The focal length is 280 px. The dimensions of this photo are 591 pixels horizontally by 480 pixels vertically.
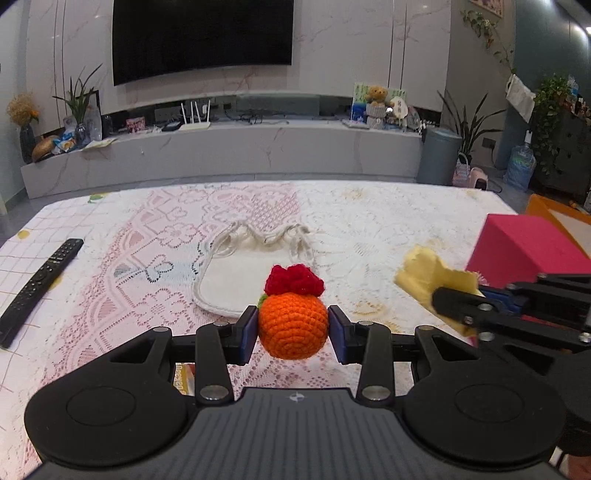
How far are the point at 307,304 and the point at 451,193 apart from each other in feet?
1.759

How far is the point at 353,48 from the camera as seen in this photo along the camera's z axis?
4.414 ft

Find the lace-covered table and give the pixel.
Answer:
(148, 266)

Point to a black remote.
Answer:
[41,284]

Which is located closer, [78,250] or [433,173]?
[78,250]

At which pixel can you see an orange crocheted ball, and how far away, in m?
(294, 327), 0.126 m

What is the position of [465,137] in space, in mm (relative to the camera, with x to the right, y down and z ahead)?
(1198, -803, 1579)

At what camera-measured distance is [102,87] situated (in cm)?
125.0

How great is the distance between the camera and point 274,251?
34.0cm

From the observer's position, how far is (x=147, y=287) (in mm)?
289

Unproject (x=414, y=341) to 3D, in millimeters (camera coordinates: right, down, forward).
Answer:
(43, 33, 91)

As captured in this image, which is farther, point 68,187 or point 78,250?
point 68,187

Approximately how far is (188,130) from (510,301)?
1.611m

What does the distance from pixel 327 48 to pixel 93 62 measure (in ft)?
5.020

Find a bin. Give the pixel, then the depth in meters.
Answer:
(438, 155), 1.407 meters

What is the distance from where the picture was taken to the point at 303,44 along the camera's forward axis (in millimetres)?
1314

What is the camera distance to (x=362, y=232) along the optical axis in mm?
391

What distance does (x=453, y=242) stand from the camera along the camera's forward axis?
379mm

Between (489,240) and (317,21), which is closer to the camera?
(489,240)

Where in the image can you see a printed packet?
(183, 380)

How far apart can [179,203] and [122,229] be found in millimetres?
112

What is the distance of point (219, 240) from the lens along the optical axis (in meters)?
0.334

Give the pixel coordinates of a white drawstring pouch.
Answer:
[251,273]
